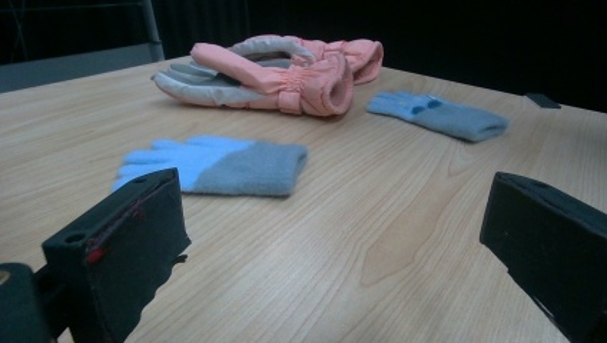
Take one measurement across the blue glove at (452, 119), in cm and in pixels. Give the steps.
Actual size ≈ 13.3 cm
Edge pixels: (375, 97), (502, 133)
Size in the image = √((502 − 375)² + (133 − 97)²) = 132 px
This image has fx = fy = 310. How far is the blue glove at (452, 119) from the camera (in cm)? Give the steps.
Distance = focal length × actual size / size in the image = 310 × 13.3 / 132 = 31.2 cm
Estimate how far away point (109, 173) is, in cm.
23.3
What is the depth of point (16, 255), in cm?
16.6
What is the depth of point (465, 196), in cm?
21.5
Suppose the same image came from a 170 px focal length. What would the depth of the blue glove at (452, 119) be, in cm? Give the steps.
Distance = focal length × actual size / size in the image = 170 × 13.3 / 132 = 17.1 cm
